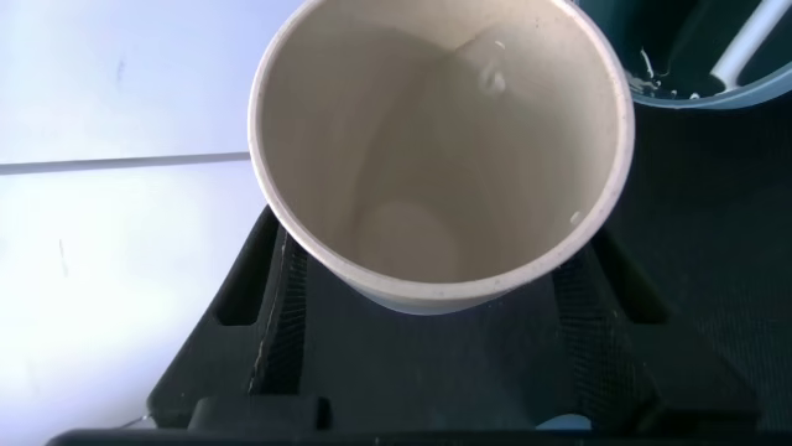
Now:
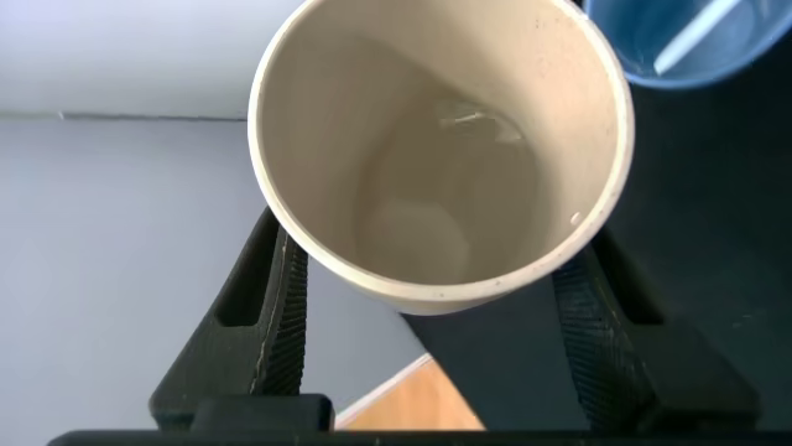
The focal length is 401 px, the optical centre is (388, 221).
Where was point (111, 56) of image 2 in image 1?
[139, 387]
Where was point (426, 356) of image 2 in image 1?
out of view
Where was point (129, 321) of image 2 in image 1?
out of view
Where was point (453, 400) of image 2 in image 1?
out of view
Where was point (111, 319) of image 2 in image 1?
out of view
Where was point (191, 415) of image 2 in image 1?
on the gripper
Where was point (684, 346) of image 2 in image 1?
on the gripper
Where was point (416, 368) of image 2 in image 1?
out of view
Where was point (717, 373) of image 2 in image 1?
on the gripper
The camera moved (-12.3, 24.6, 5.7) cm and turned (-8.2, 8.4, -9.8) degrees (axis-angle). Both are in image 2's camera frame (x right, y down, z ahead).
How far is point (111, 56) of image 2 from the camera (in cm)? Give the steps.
Same point in image 1: (139, 387)
Lens distortion: small
With the camera's turn undone = (139, 387) rotated by (8.2, -8.4, 9.8) degrees = (40, 286)
Shift in y = 286 - 56 = 230 px
Pixels from centre = 286 - 221 = 65 px
Depth = (focal length * move down - pixels from centre * move ahead) / shift = (401 * 24.6 - 65 * 5.7) / 230 = (9864.6 - 370.5) / 230 = 9494.1 / 230 = 41.3 cm
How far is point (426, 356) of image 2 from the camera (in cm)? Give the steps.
Same point in image 1: out of view, so can't triangulate
Depth ≈ 43.9 cm
